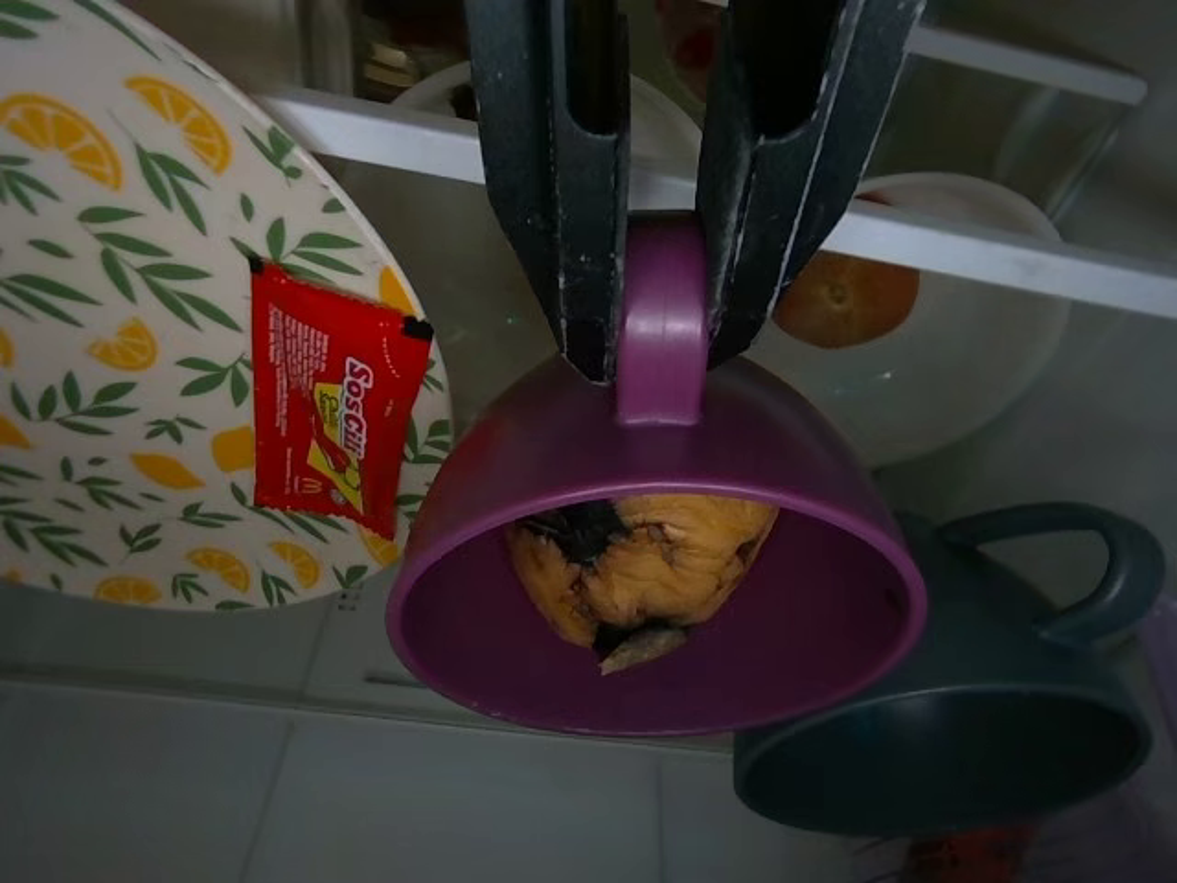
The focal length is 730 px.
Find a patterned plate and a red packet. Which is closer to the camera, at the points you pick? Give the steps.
Patterned plate: at (144, 173), depth: about 14.1 cm
Red packet: at (341, 359), depth: about 16.9 cm
Compare the depths: 14.1 < 16.9
Closer: patterned plate
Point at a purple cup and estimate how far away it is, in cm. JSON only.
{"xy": [484, 639], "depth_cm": 16.2}
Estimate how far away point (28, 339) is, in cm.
17.4
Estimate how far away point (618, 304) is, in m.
0.085
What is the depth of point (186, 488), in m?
0.216
